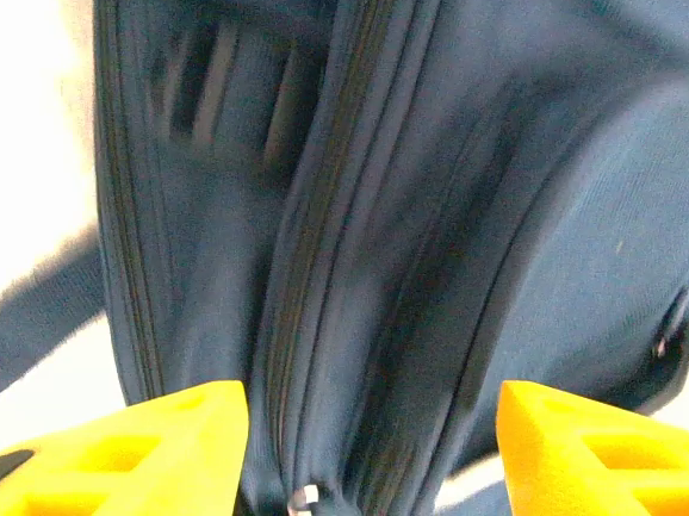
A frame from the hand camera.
Does the zipper seen at <116, 188> lie left or right of the jaws?
left
